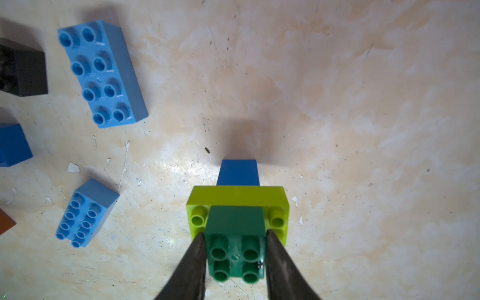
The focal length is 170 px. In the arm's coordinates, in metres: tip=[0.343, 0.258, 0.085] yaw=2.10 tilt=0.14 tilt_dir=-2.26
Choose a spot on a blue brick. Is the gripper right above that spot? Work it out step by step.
Blue brick: pixel (238, 172)
Where the gripper would land: (235, 241)
Offset right in the picture ~ -0.001 m
Offset up in the picture ~ 0.014 m
Picture right, in the arm's axes = (cos(yaw), sin(yaw)) = (cos(2.10), sin(2.10)) = (-0.505, 0.863)
Picture up, in the arm's axes = (-sin(yaw), cos(yaw)) = (-0.863, -0.505)
Move = offset right * picture right + offset up * picture up = -0.001 * (-0.505, 0.863) + 0.014 * (-0.863, -0.505) = (-0.012, -0.008) m
Goal = tip + move = (0.343, 0.258) + (-0.012, -0.008) = (0.331, 0.250) m
Distance to move = sqrt((-0.012)**2 + (-0.008)**2) = 0.014 m
Lined up (within 0.02 m)? 0.014 < 0.02, so yes
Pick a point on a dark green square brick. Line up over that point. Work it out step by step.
Dark green square brick: pixel (236, 231)
Where the gripper would land: (235, 241)
Offset right in the picture ~ 0.000 m
Offset up in the picture ~ 0.014 m
Picture right, in the arm's axes = (cos(yaw), sin(yaw)) = (cos(2.10), sin(2.10)) = (-0.505, 0.863)
Picture up, in the arm's axes = (-sin(yaw), cos(yaw)) = (-0.863, -0.505)
Move = offset right * picture right + offset up * picture up = 0.000 * (-0.505, 0.863) + 0.014 * (-0.863, -0.505) = (-0.012, -0.007) m
Goal = tip + move = (0.343, 0.258) + (-0.012, -0.007) = (0.331, 0.251) m
Distance to move = sqrt((-0.012)**2 + (-0.007)**2) = 0.014 m
Lined up already (within 0.02 m)? 0.014 < 0.02, so yes
